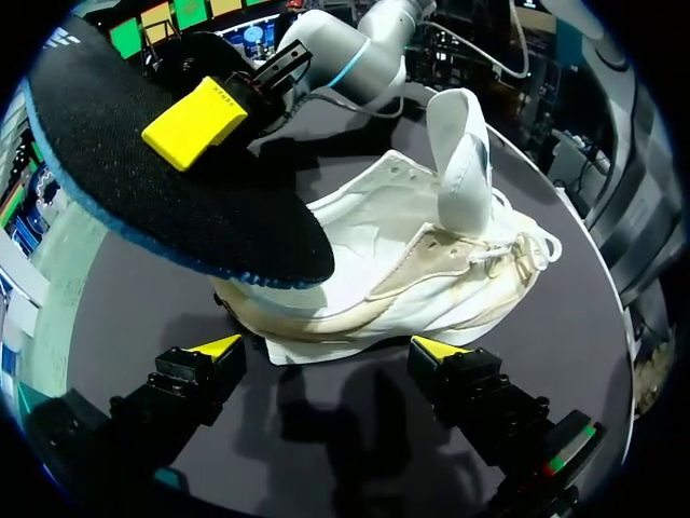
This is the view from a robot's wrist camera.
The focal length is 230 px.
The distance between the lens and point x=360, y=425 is 140 mm.
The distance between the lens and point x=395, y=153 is 118 mm.
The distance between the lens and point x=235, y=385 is 85 mm.
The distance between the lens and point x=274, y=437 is 136 mm.
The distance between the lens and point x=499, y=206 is 125 mm.
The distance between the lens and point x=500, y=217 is 120 mm.
